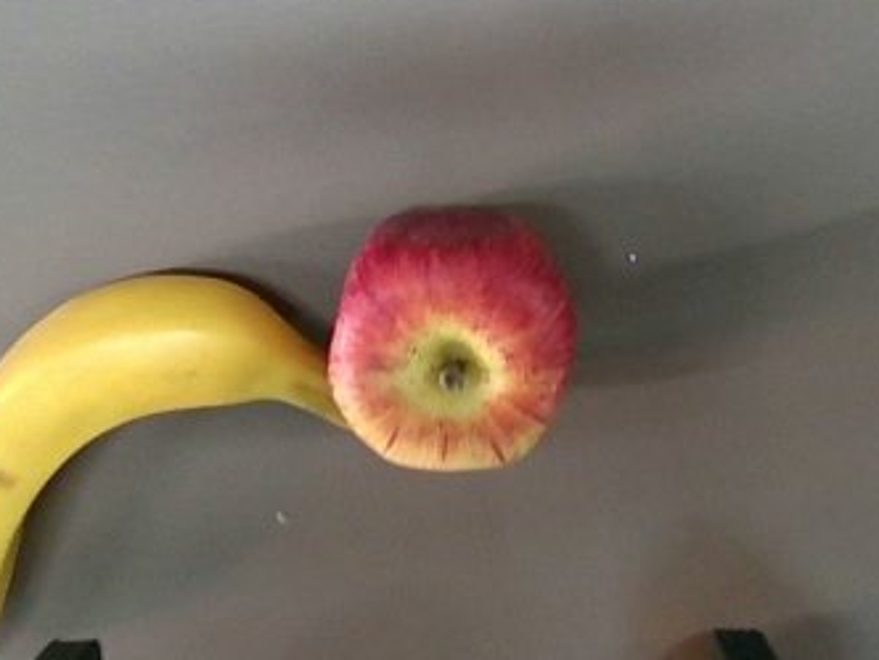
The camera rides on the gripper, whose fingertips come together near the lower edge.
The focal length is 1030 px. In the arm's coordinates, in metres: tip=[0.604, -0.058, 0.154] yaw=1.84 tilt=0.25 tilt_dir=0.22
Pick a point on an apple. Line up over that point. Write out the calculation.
Apple: pixel (456, 316)
Where the gripper would land: (442, 382)
Gap right in the image ≈ 0.005 m
Gap up in the image ≈ 0.018 m
Image right, in the arm's axes = (cos(yaw), sin(yaw)) = (cos(1.84), sin(1.84)) = (-0.266, 0.964)
Image up, in the arm's axes = (-sin(yaw), cos(yaw)) = (-0.964, -0.266)
Move = gap right · image right + gap up · image up = 0.005 · (-0.266, 0.964) + 0.018 · (-0.964, -0.266) = (-0.019, 0.000) m
Goal = tip + move = (0.604, -0.058) + (-0.019, 0.000) = (0.585, -0.058) m
Length of the move = √((-0.019)² + 0.000²) = 0.019 m
Already lined up (within 0.02 m)? 0.019 < 0.02, so yes
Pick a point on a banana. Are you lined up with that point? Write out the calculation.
Banana: pixel (149, 343)
Where the gripper would land: (442, 382)
Gap right in the image ≈ -0.082 m
Gap up in the image ≈ 0.001 m
Image right, in the arm's axes = (cos(yaw), sin(yaw)) = (cos(1.84), sin(1.84)) = (-0.266, 0.964)
Image up, in the arm's axes = (-sin(yaw), cos(yaw)) = (-0.964, -0.266)
Move = gap right · image right + gap up · image up = -0.082 · (-0.266, 0.964) + 0.001 · (-0.964, -0.266) = (0.021, -0.079) m
Goal = tip + move = (0.604, -0.058) + (0.021, -0.079) = (0.625, -0.137) m
Length of the move = √(0.021² + (-0.079)²) = 0.082 m
Lined up (within 0.02 m)? 0.082 ≥ 0.02, so no
